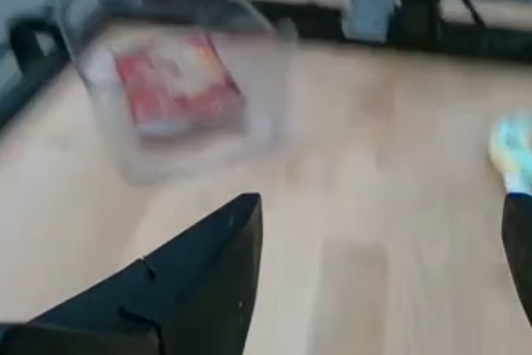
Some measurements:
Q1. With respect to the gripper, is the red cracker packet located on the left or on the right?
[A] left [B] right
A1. A

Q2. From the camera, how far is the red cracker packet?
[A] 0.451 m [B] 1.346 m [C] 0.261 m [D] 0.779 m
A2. A

